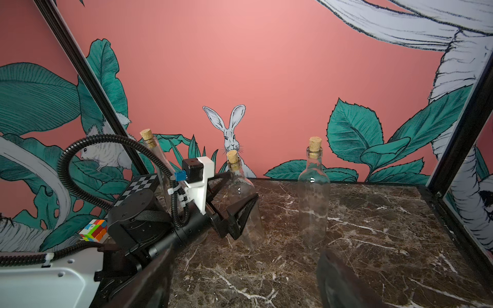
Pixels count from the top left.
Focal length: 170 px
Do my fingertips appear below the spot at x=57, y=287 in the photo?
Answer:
No.
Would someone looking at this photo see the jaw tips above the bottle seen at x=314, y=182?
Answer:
No.
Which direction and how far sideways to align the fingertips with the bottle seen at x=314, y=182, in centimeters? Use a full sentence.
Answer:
The lateral move that lines the hand up with the bottle seen at x=314, y=182 is 14.1 cm right.
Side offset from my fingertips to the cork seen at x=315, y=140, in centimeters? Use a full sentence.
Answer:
Compared with the fingertips, the cork seen at x=315, y=140 sits off to the side by 13.3 cm right.
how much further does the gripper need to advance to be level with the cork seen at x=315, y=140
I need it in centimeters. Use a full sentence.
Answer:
The along-axis distance from the fingertips to the cork seen at x=315, y=140 works out to 24.5 cm.
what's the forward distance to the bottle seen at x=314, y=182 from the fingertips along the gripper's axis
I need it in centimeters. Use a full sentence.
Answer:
The along-axis distance from the fingertips to the bottle seen at x=314, y=182 works out to 23.6 cm.
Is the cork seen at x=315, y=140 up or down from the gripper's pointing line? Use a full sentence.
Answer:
In gripper coordinates, the vertical direction toward the cork seen at x=315, y=140 is down.
